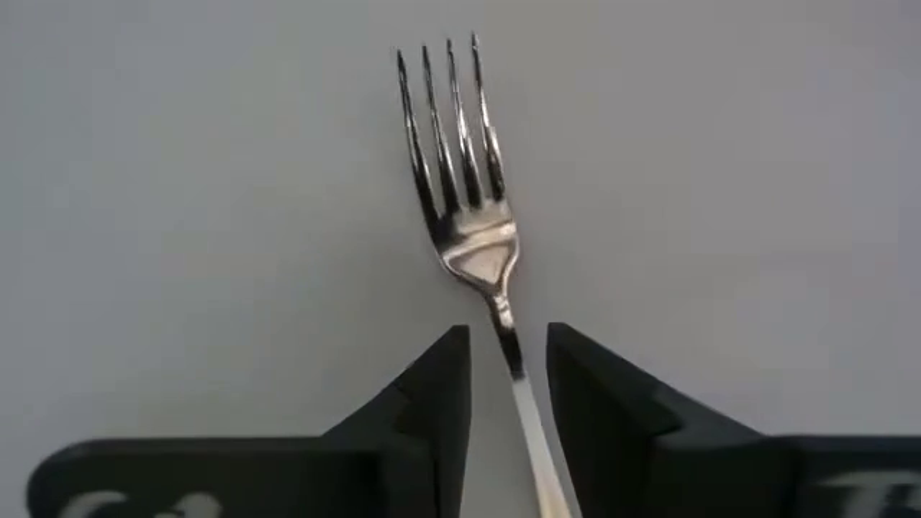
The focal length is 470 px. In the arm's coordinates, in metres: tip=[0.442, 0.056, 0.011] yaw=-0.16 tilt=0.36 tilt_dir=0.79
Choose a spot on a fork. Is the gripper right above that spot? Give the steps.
Fork: at (481, 248)
Spot straight below the gripper: (507, 345)
Offset right in the image ≈ -0.007 m
Offset up in the image ≈ 0.022 m
Image right, in the arm's axes = (cos(yaw), sin(yaw)) = (cos(-0.16), sin(-0.16)) = (0.987, -0.159)
Image up, in the arm's axes = (-sin(yaw), cos(yaw)) = (0.159, 0.987)
Move = offset right × image right + offset up × image up = -0.007 × (0.987, -0.159) + 0.022 × (0.159, 0.987) = (-0.003, 0.023) m
Target = tip + move = (0.442, 0.056) + (-0.003, 0.023) = (0.439, 0.079) m
Distance to move = √((-0.003)² + 0.023²) = 0.023 m
Lined up (within 0.02 m)? 0.023 ≥ 0.02, so no
